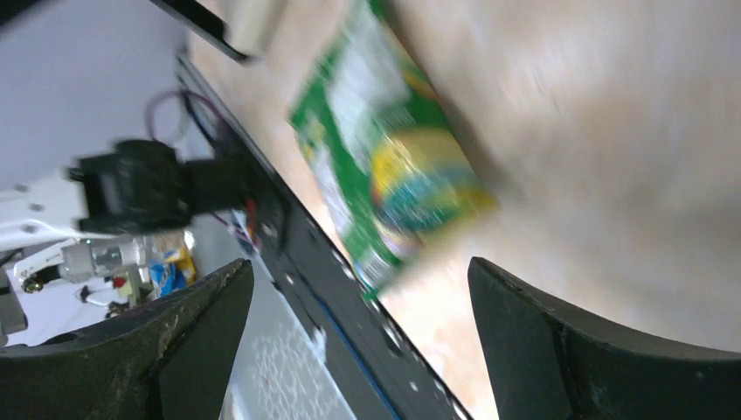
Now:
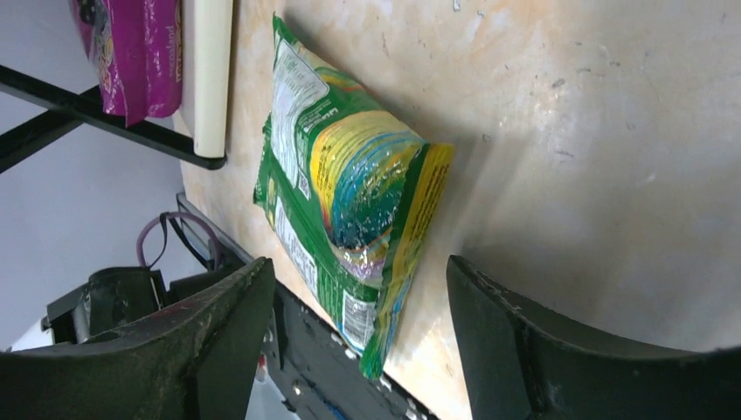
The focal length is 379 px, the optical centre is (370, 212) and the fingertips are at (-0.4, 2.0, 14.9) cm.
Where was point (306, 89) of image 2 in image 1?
[388, 85]
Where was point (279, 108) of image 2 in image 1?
[351, 76]
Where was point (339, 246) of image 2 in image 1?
[382, 222]
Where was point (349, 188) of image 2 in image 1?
[408, 193]
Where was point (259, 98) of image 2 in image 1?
[315, 21]
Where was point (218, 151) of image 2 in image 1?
[252, 47]
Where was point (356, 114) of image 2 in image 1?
[431, 137]
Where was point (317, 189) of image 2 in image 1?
[377, 176]
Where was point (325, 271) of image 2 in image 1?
[360, 230]
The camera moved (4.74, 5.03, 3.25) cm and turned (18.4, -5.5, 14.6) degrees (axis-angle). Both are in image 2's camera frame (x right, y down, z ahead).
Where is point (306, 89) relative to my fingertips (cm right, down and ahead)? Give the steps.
In image 1: (388, 85)
Lens distortion: small
Without the rotation = (388, 85) rotated by (-18.4, 5.5, -14.6) degrees = (407, 205)
Disparity in y = 205 - 89 = 116 px
Pixels from centre = 205 - 212 = -7 px
Depth = (focal length × move down - pixels from centre × move ahead) / disparity = (379 × 5.03 - (-7) × 3.25) / 116 = (1906.37 - (-22.75)) / 116 = 1929.12 / 116 = 16.6 cm
Right of the camera = (x - centre x) × depth / focal length = (306 - 370) × 16.6 / 379 = -2.8 cm
Down from the camera = (y - centre y) × depth / focal length = (89 - 212) × 16.6 / 379 = -5.4 cm
Offset = (right, down, depth) - fingertips = (-2.8, -5.4, 16.6) - (-0.4, 2.0, 14.9) = (-2.4, -7.4, 1.7) cm
If I closed now, would that point be between the fingertips? no
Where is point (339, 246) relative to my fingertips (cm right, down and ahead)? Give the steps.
In image 1: (382, 222)
Lens distortion: small
Without the rotation = (382, 222) rotated by (-18.4, 5.5, -14.6) degrees = (439, 340)
Disparity in x = 439 - 339 = 100 px
Pixels from centre = 439 - 370 = 69 px
Depth = (focal length × move right - pixels from centre × move ahead) / disparity = (379 × 4.74 - 69 × 3.25) / 100 = (1796.46 - 224.25) / 100 = 1572.21 / 100 = 15.7 cm
Right of the camera = (x - centre x) × depth / focal length = (339 - 370) × 15.7 / 379 = -1.3 cm
Down from the camera = (y - centre y) × depth / focal length = (246 - 212) × 15.7 / 379 = 1.4 cm
Offset = (right, down, depth) - fingertips = (-1.3, 1.4, 15.7) - (-0.4, 2.0, 14.9) = (-0.9, -0.6, 0.8) cm
If I closed now, would that point be between the fingertips? maybe
